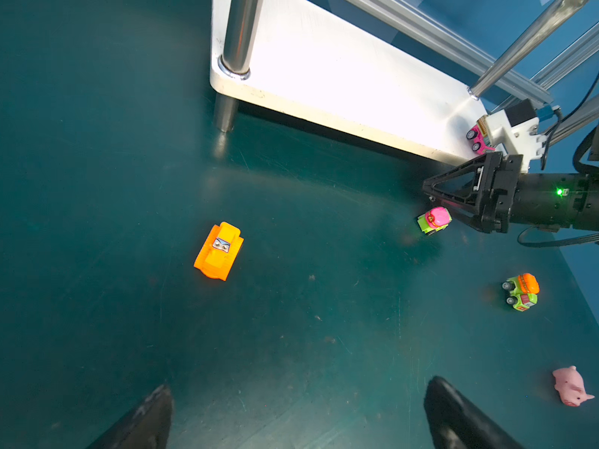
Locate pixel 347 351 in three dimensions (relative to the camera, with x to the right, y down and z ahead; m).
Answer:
(0.048, 0.119, 0.243)

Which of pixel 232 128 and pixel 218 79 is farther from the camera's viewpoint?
pixel 232 128

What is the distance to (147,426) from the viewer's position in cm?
7.3

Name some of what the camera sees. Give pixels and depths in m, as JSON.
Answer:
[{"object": "orange car", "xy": [219, 251], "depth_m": 0.205}]

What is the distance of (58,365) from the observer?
0.15 metres

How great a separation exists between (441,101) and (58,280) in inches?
20.53

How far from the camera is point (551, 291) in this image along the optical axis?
47.1cm

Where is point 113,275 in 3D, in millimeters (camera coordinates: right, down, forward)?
(-142, 37, 188)

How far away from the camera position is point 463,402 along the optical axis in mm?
74

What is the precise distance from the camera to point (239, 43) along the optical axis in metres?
0.22

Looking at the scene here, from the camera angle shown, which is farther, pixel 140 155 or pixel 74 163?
pixel 140 155

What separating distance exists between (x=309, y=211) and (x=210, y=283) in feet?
0.45

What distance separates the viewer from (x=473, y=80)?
59.3 cm

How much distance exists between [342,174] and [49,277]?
30.9 cm

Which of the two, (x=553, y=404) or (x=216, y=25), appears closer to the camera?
(x=216, y=25)

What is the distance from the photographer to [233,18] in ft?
0.70

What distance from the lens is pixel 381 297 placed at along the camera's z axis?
0.29 m

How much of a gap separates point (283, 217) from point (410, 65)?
1.119 ft
